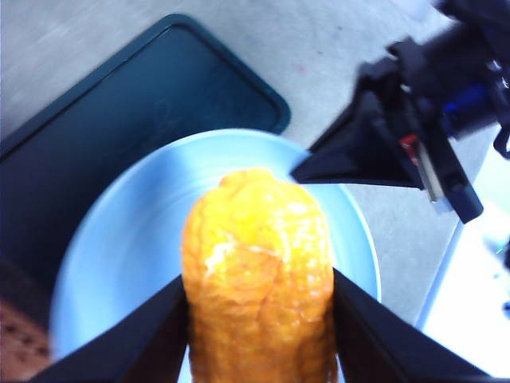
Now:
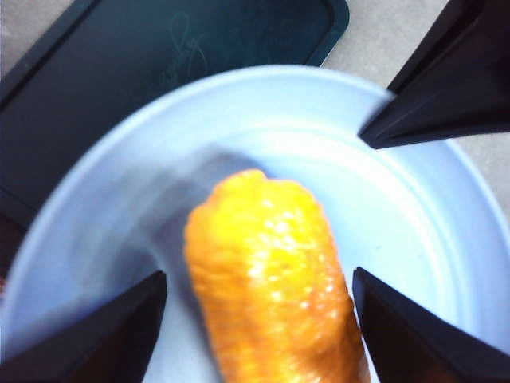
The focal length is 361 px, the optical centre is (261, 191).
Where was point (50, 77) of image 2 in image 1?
[52, 136]
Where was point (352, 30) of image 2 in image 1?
[292, 127]
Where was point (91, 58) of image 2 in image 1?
[88, 125]
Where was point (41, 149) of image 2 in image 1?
[36, 192]
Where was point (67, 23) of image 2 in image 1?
[73, 97]
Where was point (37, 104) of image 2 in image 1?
[38, 156]
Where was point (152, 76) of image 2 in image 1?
[137, 144]
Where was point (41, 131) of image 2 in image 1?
[38, 177]
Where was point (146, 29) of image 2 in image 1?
[136, 108]
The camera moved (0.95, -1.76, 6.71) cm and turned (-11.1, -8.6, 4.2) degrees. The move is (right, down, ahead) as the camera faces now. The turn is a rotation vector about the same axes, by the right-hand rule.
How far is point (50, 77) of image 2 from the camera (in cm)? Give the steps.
Same point in image 1: (52, 136)
Lens distortion: small
Corrected for the turn = (52, 136) rotated by (11.1, 8.6, -4.2) degrees = (106, 82)
Shift in x = 106 − 50 = 56 px
Pixels from centre = 106 − 261 = -155 px
Depth = (focal length × move right − pixels from centre × move ahead) ÷ shift = (361 × 0.95 − (-155) × 6.71) ÷ 56 = (342.95 − (-1040.05)) ÷ 56 = 1383 ÷ 56 = 24.7 cm
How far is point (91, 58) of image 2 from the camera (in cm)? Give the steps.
Same point in image 1: (88, 125)
Lens distortion: small
Corrected for the turn = (88, 125) rotated by (11.1, 8.6, -4.2) degrees = (137, 67)
Shift in x = 137 − 91 = 46 px
Pixels from centre = 137 − 261 = -124 px
Depth = (focal length × move right − pixels from centre × move ahead) ÷ shift = (361 × 0.95 − (-124) × 6.71) ÷ 46 = (342.95 − (-832.04)) ÷ 46 = 1174.99 ÷ 46 = 25.5 cm
